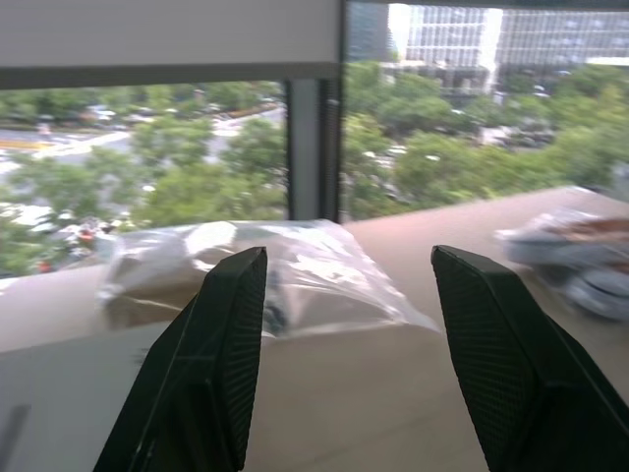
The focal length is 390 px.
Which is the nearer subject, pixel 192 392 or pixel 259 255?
pixel 192 392

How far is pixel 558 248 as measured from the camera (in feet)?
1.434

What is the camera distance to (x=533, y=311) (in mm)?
68

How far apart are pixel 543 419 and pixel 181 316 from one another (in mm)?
63

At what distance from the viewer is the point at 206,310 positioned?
0.229 feet

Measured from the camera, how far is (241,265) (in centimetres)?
8.3

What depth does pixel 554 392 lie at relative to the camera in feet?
0.188

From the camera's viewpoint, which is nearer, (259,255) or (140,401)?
(140,401)

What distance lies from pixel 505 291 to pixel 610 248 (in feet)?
1.434

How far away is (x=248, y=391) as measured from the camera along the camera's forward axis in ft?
0.243

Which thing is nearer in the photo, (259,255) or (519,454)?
(519,454)

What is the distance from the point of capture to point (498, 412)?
0.223 ft

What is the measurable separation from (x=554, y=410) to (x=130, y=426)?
2.49 inches

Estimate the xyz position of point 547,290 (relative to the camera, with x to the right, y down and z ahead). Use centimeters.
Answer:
(26.4, 6.0, 43.6)

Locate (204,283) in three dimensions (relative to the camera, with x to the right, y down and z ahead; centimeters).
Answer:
(-2.2, 0.9, 7.7)

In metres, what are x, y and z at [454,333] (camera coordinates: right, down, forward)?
(0.032, 0.022, 0.090)

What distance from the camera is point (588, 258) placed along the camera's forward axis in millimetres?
421

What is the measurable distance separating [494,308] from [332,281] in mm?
274

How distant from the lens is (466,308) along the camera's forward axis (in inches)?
3.26

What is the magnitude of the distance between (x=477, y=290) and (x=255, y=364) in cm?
4.7

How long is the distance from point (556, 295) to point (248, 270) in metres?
0.451
